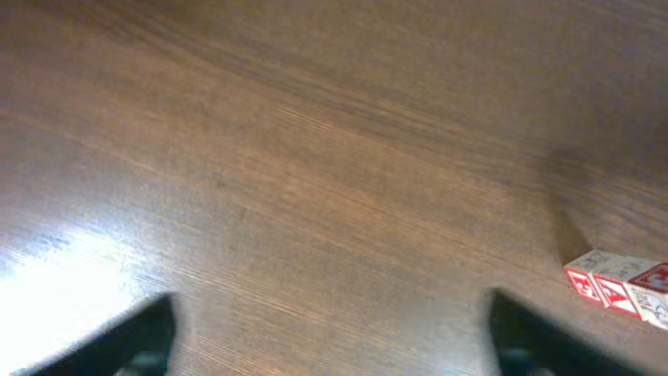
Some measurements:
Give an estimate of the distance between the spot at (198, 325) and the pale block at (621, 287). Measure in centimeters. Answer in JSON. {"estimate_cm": 33.0}
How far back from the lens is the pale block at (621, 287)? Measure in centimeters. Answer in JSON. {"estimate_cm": 23.5}
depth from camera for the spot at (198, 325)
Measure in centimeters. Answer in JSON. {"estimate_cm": 29.6}
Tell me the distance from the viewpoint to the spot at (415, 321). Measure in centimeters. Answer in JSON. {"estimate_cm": 29.2}
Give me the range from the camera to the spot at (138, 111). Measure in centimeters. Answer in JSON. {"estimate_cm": 30.2}
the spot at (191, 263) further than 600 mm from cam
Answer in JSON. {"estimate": false}
